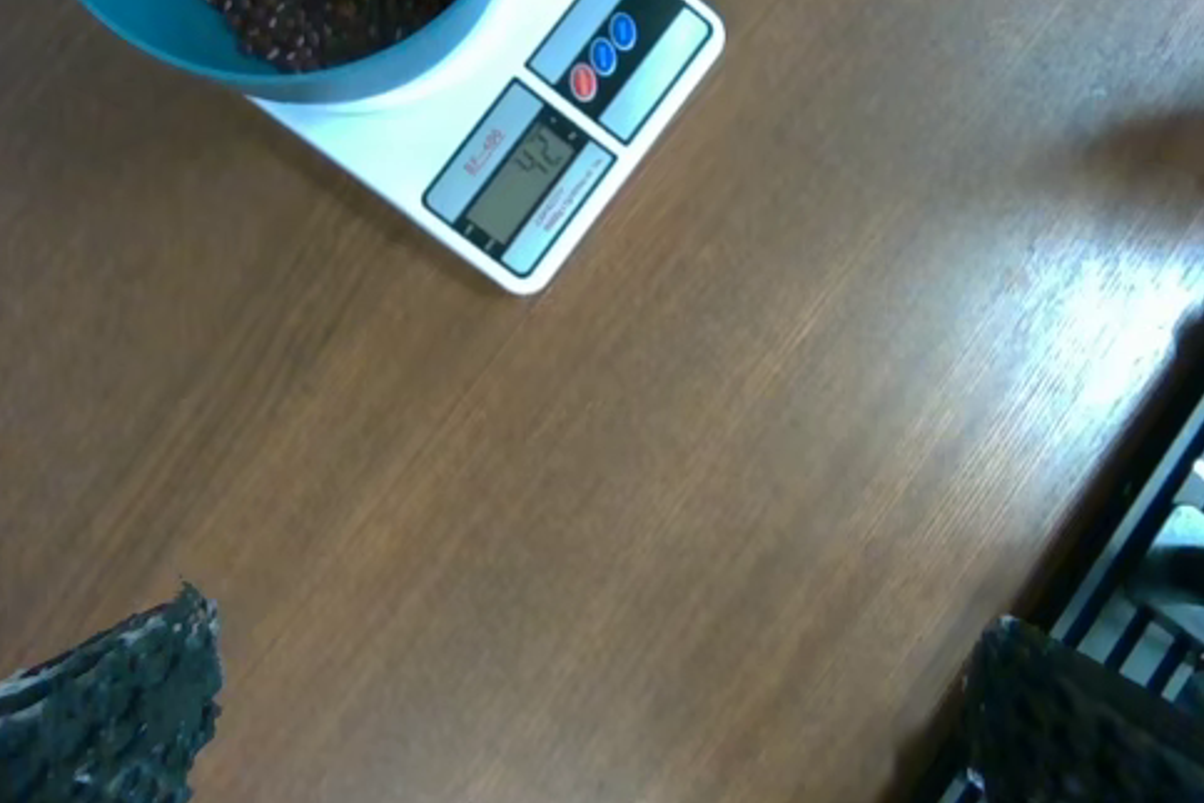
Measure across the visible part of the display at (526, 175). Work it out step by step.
Physical size ≈ 5.1 cm
Endpoints: (485, 230), (557, 135)
Size in pixels = √((557 − 485)² + (230 − 135)²) = 119 px
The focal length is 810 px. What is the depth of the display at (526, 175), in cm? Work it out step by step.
Distance = focal length × physical size ÷ size in pixels = 810 × 5.1 ÷ 119 = 34.7 cm
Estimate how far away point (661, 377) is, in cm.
35.9
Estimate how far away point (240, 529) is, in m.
0.35
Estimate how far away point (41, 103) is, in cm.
35.8
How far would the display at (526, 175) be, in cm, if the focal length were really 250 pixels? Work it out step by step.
Distance = focal length × physical size ÷ size in pixels = 250 × 5.1 ÷ 119 = 10.7 cm
